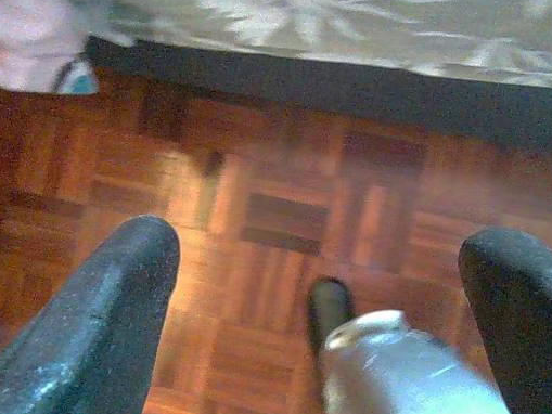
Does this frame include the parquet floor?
yes
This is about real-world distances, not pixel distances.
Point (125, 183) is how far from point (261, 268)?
26.5 centimeters
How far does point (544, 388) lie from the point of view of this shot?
6.9 centimeters
